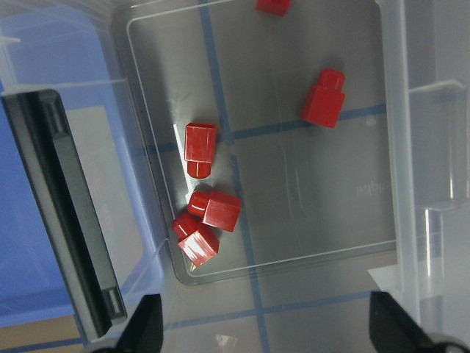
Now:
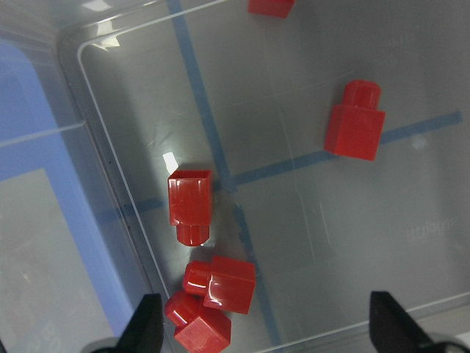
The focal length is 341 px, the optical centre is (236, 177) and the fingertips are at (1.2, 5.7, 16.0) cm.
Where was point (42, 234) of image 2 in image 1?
[102, 148]
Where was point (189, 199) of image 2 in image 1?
[199, 142]
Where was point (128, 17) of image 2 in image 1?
[167, 2]
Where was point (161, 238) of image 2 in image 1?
[174, 173]
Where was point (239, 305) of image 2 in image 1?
[227, 225]
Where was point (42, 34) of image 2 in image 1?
[103, 8]
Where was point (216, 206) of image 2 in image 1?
[217, 153]
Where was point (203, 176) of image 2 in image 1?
[211, 127]
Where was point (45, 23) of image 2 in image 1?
[107, 0]
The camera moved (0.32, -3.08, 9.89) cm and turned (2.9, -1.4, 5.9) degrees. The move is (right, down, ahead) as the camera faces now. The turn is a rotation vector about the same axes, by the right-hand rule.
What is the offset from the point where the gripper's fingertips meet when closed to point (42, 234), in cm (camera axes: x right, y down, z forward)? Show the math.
Match in image 1: (102, 148)
Lens distortion: small
Corrected for the turn = (102, 148) rotated by (-2.9, 1.4, -5.9) degrees = (110, 179)
Disparity in x = 110 − 42 = 68 px
Pixels from centre = 110 − 236 = -126 px
Depth = (focal length × move right − pixels from centre × move ahead) / disparity = (341 × 0.32 − (-126) × 9.89) / 68 = (109.12 − (-1246.14)) / 68 = 1355.26 / 68 = 19.9 cm
Right of the camera = (x − centre x) × depth / focal length = (42 − 236) × 19.9 / 341 = -11.3 cm
Down from the camera = (y − centre y) × depth / focal length = (234 − 177) × 19.9 / 341 = 3.3 cm
From the fingertips = (right, down, depth) − fingertips = (-11.3, 3.3, 19.9) − (1.2, 5.7, 16.0) = (-12.5, -2.4, 3.9) cm
Is that point where the fingertips would close? no
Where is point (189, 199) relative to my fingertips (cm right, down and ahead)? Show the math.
Match in image 1: (199, 142)
Lens distortion: small
Corrected for the turn = (199, 142) rotated by (-2.9, 1.4, -5.9) degrees = (205, 163)
Disparity in y = 163 − 199 = -36 px
Pixels from centre = 163 − 177 = -14 px
Depth = (focal length × move down − pixels from centre × move ahead) / disparity = (341 × (-3.08) − (-14) × 9.89) / (-36) = (-1050.28 − (-138.46)) / (-36) = -911.82 / (-36) = 25.3 cm
Right of the camera = (x − centre x) × depth / focal length = (189 − 236) × 25.3 / 341 = -3.5 cm
Down from the camera = (y − centre y) × depth / focal length = (199 − 177) × 25.3 / 341 = 1.6 cm
From the fingertips = (right, down, depth) − fingertips = (-3.5, 1.6, 25.3) − (1.2, 5.7, 16.0) = (-4.7, -4.1, 9.3) cm
Is that point where the fingertips would close? no
